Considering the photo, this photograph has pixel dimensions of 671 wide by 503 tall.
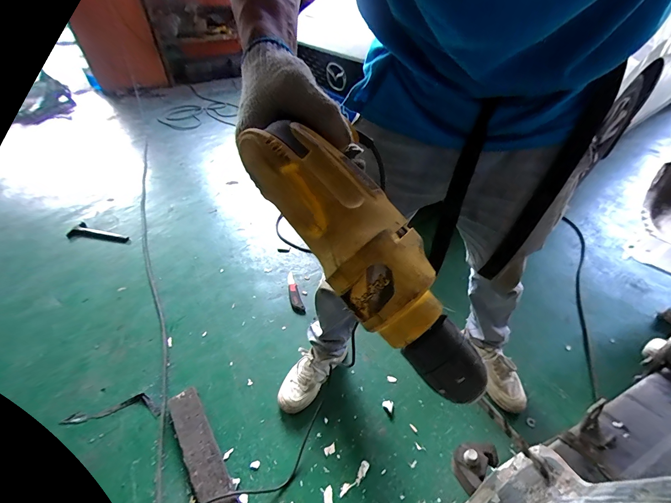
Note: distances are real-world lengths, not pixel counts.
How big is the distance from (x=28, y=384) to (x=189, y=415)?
2.148ft

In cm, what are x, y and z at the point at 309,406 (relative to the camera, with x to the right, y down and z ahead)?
(-7.4, 45.3, 89.0)

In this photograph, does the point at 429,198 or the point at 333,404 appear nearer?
the point at 429,198

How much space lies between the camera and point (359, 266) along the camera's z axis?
176mm

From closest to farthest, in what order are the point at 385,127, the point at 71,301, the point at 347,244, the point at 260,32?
1. the point at 347,244
2. the point at 260,32
3. the point at 385,127
4. the point at 71,301

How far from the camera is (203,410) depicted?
0.892 metres

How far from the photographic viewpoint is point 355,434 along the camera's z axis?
33.19 inches

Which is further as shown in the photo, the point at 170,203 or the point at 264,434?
the point at 170,203

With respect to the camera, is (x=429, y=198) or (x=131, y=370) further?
(x=131, y=370)

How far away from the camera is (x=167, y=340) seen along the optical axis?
3.630 feet

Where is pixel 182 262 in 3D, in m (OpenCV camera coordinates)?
(-0.682, 0.049, 1.381)

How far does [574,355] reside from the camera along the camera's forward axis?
3.268ft

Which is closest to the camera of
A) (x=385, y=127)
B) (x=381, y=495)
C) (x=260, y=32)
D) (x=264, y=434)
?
(x=260, y=32)

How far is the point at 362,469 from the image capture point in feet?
2.568

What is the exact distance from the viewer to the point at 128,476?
0.820 m

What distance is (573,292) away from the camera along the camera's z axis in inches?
46.65

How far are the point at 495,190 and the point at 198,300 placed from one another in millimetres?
1140

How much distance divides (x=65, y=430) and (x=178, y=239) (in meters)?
0.868

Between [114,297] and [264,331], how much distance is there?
2.302ft

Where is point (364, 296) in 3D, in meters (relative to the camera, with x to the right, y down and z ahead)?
(0.017, 0.027, 0.178)

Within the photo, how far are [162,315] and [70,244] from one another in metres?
0.963

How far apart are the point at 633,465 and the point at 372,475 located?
0.587 metres

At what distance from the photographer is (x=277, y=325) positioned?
110.1 centimetres
